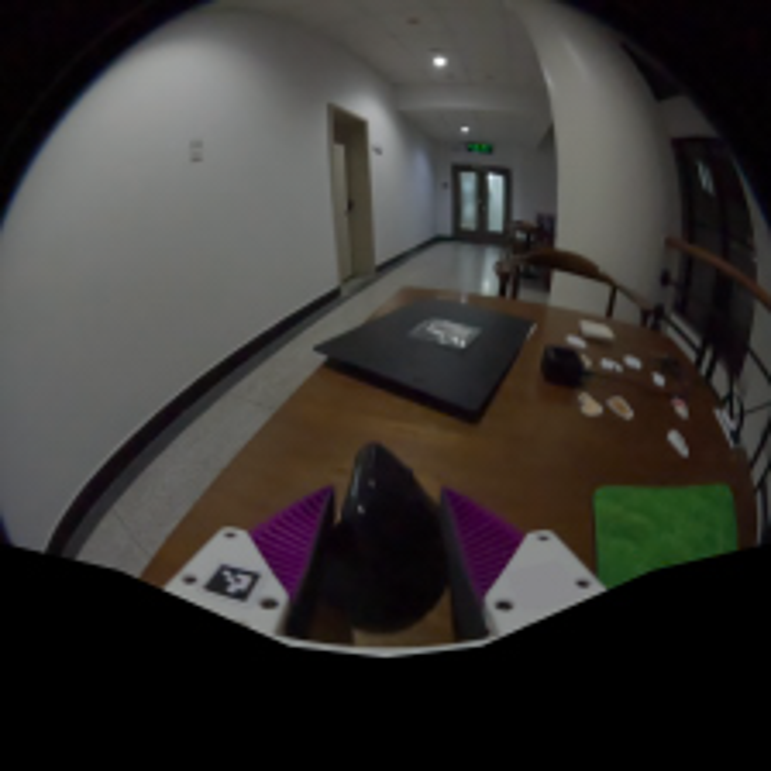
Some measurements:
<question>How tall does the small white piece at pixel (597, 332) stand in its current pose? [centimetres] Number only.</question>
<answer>1.7</answer>
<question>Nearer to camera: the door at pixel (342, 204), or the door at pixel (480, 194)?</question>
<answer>door at pixel (342, 204)</answer>
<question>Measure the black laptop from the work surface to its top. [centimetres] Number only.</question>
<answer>1.7</answer>
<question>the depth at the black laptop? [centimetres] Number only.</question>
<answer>36.6</answer>
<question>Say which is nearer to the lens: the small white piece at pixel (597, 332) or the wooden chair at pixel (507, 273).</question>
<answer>small white piece</answer>
